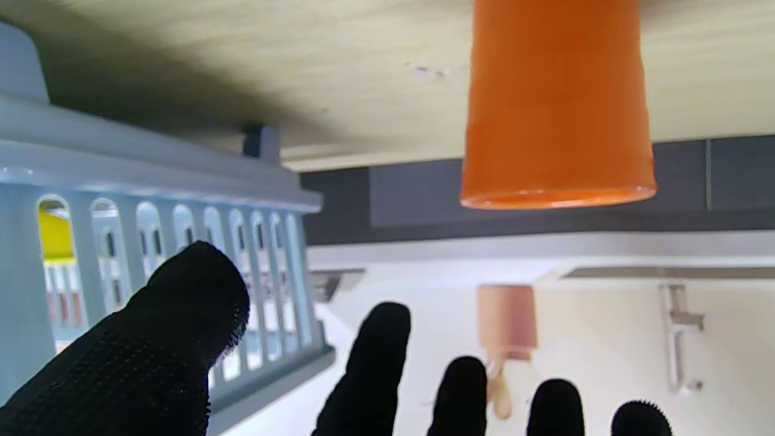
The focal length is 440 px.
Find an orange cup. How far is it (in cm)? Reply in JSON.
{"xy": [557, 98], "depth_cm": 13.4}
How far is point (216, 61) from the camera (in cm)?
21.9
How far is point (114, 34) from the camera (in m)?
0.19
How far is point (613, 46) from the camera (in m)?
0.14
